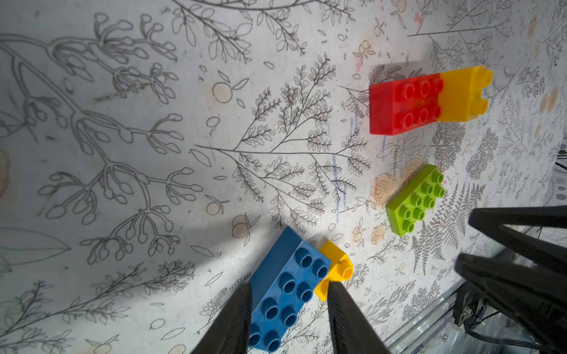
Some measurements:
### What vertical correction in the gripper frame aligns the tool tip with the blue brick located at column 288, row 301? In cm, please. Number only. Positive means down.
+2.7

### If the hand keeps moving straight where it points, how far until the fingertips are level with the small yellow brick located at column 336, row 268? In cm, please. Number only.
3.1

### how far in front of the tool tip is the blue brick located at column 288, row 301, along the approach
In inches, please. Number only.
0.5

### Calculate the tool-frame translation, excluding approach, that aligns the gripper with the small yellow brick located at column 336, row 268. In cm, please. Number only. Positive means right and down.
[+3.2, +2.2]

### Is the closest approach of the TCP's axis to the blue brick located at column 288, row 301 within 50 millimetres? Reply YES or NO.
YES

